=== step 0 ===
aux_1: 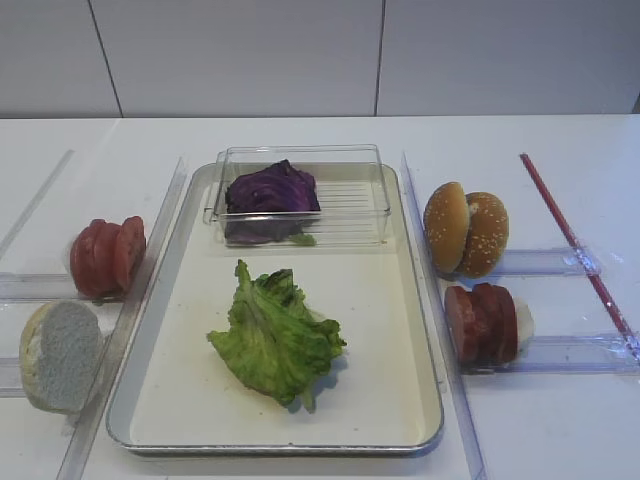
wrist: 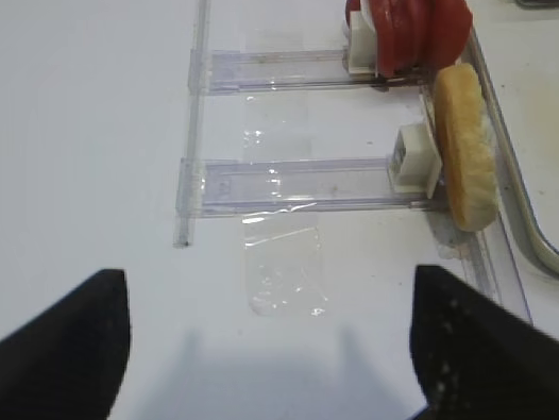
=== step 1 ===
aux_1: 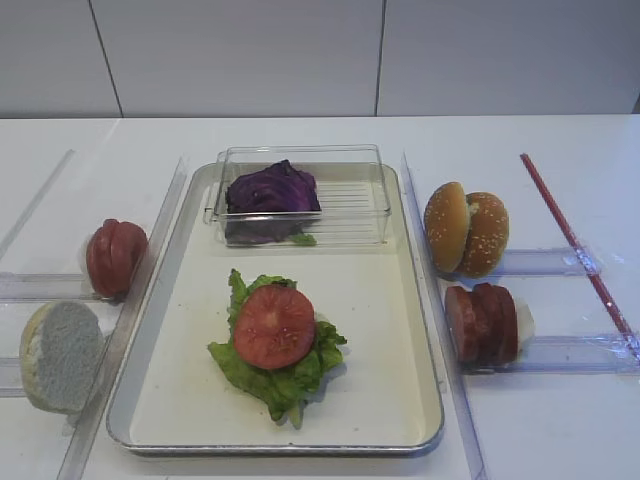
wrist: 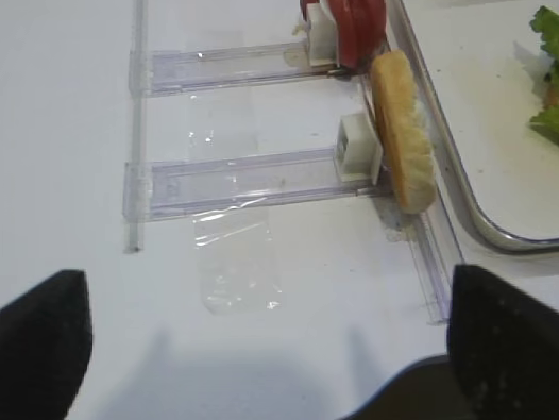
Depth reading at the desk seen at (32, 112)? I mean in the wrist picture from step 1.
358 millimetres.
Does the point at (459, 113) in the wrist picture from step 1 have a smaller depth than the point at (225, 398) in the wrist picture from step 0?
No.
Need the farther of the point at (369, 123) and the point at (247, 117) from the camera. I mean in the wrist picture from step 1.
The point at (247, 117).
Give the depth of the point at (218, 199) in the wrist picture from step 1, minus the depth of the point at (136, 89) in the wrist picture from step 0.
-53 millimetres.
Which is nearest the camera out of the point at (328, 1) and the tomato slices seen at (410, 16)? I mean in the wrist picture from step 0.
The tomato slices seen at (410, 16).
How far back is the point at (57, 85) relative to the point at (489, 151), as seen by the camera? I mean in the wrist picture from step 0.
143 millimetres.
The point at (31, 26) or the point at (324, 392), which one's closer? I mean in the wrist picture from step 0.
The point at (324, 392).
